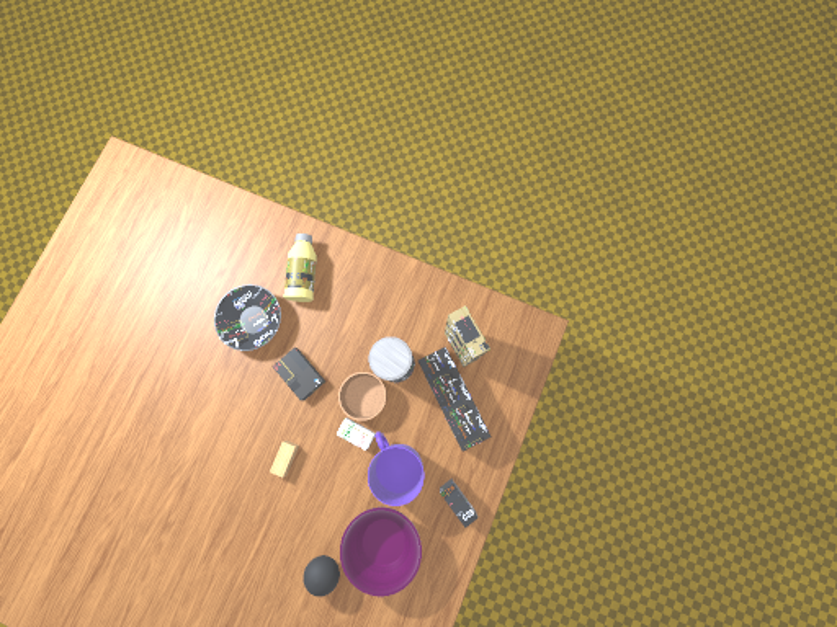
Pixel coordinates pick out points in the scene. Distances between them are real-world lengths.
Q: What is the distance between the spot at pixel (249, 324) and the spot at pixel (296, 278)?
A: ~0.129 metres
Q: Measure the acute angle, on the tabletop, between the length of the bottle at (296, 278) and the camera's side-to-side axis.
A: ~87 degrees
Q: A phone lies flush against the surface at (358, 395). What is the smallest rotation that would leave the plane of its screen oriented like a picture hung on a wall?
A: ~90 degrees
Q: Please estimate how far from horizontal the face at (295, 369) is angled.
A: ~0 degrees
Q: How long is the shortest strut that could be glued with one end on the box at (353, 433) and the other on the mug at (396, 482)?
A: ~0.010 metres
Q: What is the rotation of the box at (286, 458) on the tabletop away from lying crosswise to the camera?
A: ~69 degrees
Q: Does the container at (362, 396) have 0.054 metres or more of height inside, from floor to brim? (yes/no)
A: no
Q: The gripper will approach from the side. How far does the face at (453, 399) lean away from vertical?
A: ~90 degrees
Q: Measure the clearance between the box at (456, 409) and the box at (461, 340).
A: ~0.013 metres
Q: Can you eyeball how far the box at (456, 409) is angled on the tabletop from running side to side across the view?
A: ~64 degrees
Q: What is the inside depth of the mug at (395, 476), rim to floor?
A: ~0.074 metres
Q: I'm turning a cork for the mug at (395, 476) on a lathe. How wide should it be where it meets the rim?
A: ~0.085 metres
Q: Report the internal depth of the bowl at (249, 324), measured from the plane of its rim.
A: ~0.028 metres
